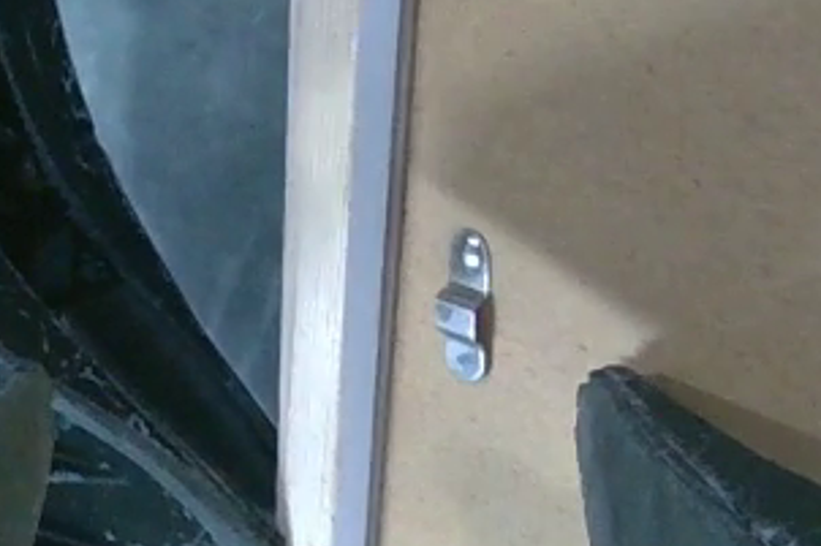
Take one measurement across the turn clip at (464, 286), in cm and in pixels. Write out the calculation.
Actual span ≈ 2.2 cm
Edge pixels: (464, 232), (464, 378)
Span in the image = 378 - 232 = 146 px
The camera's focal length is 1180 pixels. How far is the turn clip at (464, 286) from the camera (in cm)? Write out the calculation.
Depth = focal length × actual span / span in the image = 1180 × 2.2 / 146 = 17.8 cm
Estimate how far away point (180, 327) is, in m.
0.20
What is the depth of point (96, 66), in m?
0.25
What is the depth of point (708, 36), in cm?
14.0
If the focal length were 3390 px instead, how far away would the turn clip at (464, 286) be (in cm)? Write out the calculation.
Depth = focal length × actual span / span in the image = 3390 × 2.2 / 146 = 51.1 cm
